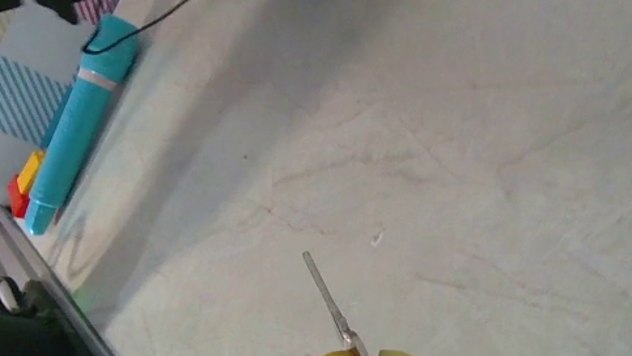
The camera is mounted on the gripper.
Sweeping the blue marker at 76,123 farther from the key at 333,306: fingers go on which side of the blue marker at 76,123, right or left, in the camera view?
1: right 2: left
1: right

Imagine wiping the image blank with a sideways stroke beginning at the left border. Does the blue marker at 76,123 vanish ahead of the centre point?
1: yes 2: no
1: yes

With one ping from a sonar on the camera, would it pick up the echo off the blue marker at 76,123 before the one off the key at 333,306?
1: no 2: yes
1: no

